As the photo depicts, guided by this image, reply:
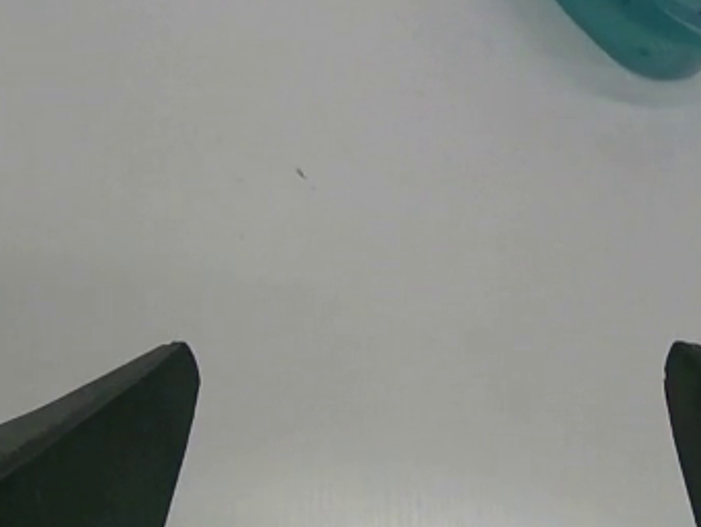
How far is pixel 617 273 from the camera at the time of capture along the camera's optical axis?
46.9cm

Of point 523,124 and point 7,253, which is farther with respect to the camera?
point 523,124

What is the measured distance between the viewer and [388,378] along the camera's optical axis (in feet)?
1.366

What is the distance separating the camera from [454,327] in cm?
43.5

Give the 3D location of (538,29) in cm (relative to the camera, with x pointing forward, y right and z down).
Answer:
(53.1, 12.6, -15.7)

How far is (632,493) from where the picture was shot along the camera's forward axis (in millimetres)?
417

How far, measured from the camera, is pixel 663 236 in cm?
48.6

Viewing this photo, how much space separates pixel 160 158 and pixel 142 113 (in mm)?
29

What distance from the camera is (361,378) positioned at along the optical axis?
41.4 cm

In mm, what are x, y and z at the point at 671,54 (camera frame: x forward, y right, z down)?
(493, 204, -134)

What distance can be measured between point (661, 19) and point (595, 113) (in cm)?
7.8

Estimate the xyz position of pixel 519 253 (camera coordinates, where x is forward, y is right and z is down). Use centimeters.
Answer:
(46.0, 9.9, -0.6)

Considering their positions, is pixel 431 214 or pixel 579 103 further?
pixel 579 103

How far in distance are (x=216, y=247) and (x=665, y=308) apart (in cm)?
26.3

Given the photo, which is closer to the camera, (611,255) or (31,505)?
(31,505)

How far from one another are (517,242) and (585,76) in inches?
5.52

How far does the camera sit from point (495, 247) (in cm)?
45.9

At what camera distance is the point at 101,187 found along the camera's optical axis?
427mm

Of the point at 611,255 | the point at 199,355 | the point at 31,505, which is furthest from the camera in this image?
the point at 611,255

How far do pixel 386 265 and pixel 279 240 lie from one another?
0.193ft

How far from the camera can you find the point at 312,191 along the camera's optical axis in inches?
17.69

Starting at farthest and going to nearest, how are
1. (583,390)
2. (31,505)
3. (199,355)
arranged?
(583,390)
(199,355)
(31,505)

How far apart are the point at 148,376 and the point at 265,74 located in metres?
0.367
